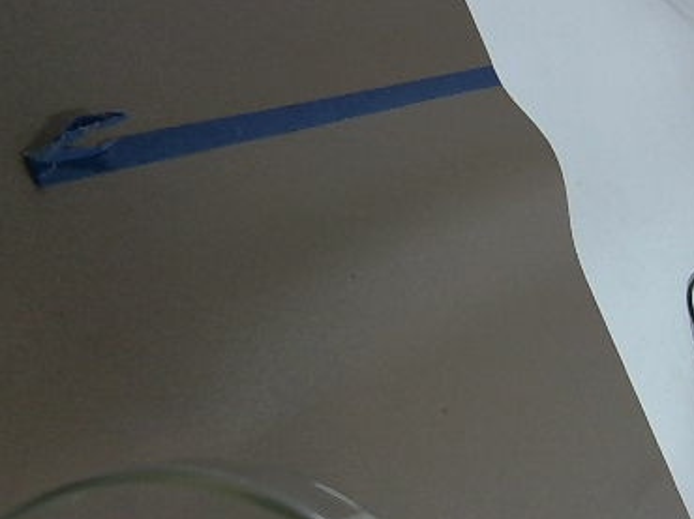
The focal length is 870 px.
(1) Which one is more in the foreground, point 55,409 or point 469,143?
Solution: point 55,409
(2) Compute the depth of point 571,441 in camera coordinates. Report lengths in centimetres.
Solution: approx. 35.5 cm
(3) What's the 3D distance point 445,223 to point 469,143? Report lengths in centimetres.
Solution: approx. 4.5 cm
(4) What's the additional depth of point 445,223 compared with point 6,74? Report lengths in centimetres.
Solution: approx. 8.9 cm
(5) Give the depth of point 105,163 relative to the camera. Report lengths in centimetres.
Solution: approx. 26.9 cm
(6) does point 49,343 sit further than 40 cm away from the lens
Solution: no
